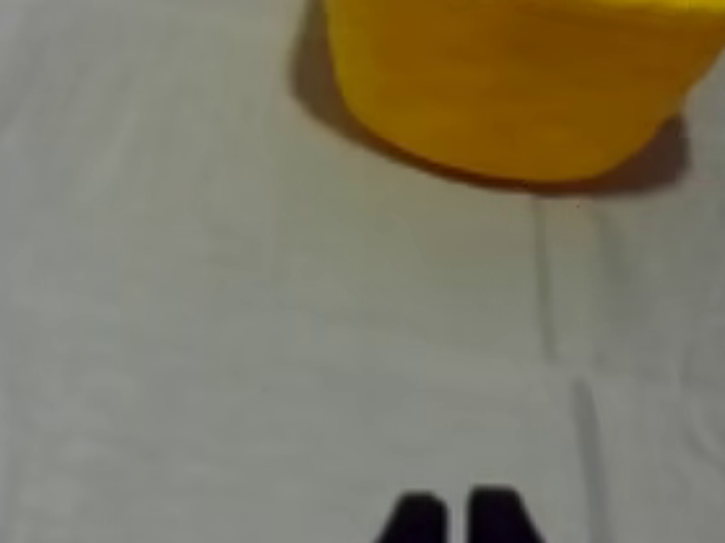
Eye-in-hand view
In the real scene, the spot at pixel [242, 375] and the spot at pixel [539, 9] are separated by 15.7 centimeters, point to point.
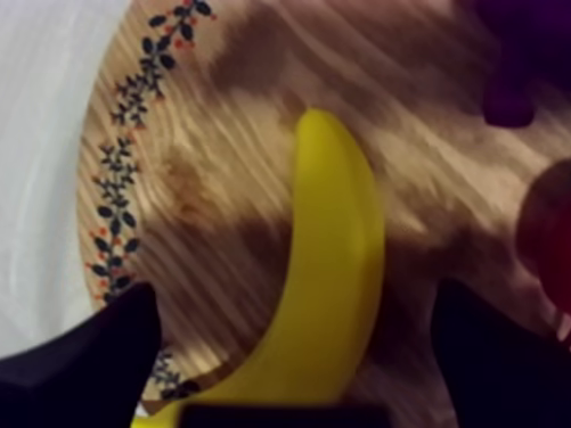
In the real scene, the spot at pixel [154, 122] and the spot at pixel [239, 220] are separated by 5.1 centimeters, point to point.
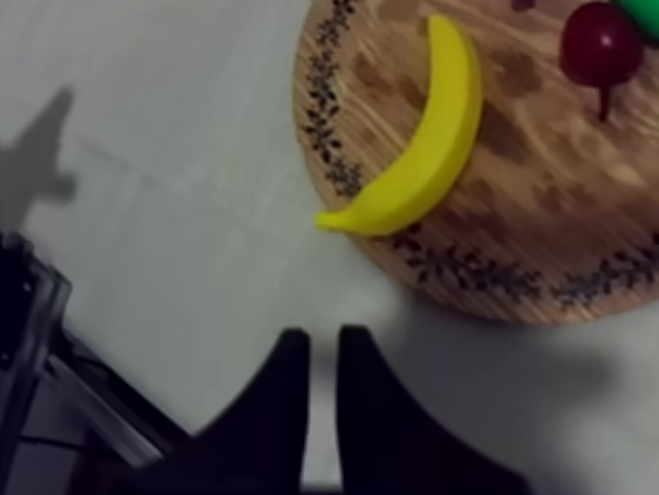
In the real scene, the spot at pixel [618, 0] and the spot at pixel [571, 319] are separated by 18.2 centimeters, point to point.
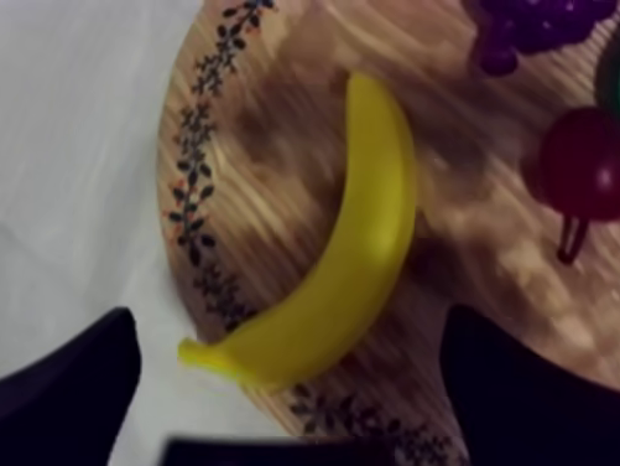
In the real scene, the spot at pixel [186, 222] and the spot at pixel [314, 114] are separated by 7.9 centimeters, point to point.
